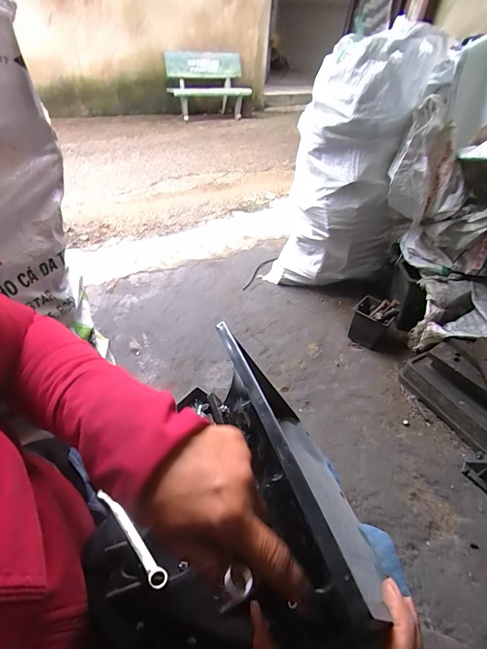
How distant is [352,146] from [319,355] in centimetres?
70.5

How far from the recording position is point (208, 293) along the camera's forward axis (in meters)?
1.396

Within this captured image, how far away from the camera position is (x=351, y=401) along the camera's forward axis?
3.407 feet

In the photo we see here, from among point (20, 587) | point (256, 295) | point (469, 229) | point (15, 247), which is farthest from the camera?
point (256, 295)

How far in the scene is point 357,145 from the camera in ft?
3.699

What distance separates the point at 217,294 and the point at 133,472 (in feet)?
3.986

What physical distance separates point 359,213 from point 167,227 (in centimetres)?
133.6

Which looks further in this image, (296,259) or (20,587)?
(296,259)

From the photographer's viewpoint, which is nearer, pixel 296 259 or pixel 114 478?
pixel 114 478

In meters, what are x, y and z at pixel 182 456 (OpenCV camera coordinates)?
(-0.040, 0.087, 0.222)

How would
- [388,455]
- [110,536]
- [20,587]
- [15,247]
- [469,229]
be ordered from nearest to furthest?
[20,587]
[110,536]
[15,247]
[388,455]
[469,229]

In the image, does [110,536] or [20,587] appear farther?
[110,536]

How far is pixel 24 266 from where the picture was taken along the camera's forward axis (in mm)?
480

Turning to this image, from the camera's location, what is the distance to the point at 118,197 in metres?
2.575

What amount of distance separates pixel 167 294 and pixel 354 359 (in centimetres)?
76.5

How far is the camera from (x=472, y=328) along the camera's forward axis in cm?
110.2

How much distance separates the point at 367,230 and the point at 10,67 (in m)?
1.085

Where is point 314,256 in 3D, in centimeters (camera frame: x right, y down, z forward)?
(29.1, -27.7, 138.3)

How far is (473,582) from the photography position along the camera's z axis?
72.1 cm

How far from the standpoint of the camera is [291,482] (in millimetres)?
210

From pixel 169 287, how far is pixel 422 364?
99.2cm

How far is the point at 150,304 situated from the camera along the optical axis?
1.333 m

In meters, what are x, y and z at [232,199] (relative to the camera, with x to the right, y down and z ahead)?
(-0.082, -0.947, 2.576)
